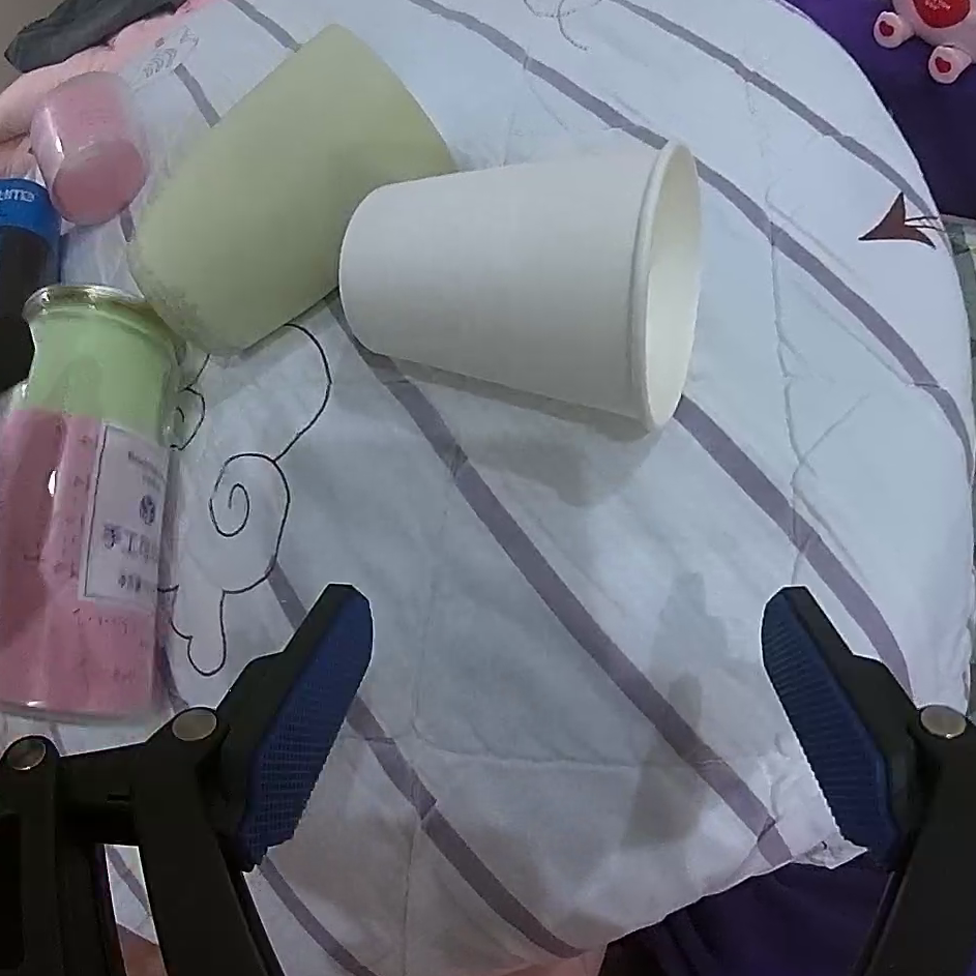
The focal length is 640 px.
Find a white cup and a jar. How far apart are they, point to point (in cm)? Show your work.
White cup: at (555, 281), depth ~ 13.4 cm
Jar: at (71, 505), depth ~ 13.7 cm
Difference across the image ~ 14.4 cm
Depth difference = 13.7 - 13.4 = 0.3 cm
Straight-line distance = sqrt(difference across the image**2 + depth difference**2) = sqrt(14.4**2 + 0.3**2) = 14.4 cm
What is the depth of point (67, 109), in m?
0.225
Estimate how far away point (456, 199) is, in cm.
14.8
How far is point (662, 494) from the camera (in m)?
0.172
